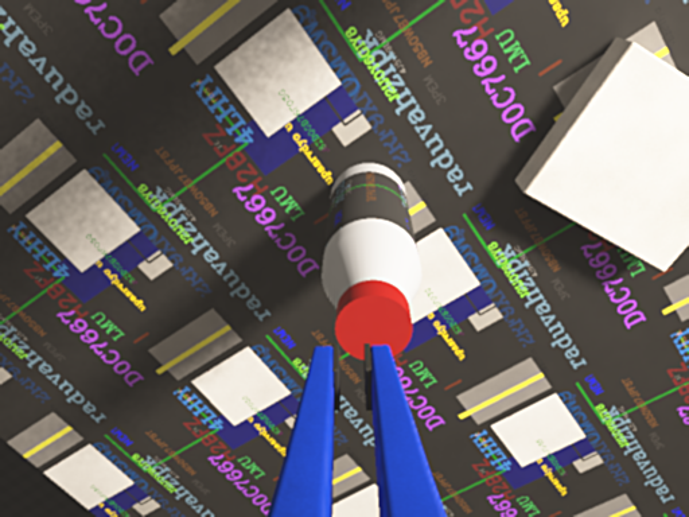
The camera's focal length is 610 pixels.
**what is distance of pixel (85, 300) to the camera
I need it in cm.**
40.0 centimetres

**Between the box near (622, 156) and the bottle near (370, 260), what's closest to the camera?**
The bottle

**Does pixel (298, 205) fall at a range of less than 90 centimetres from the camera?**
Yes

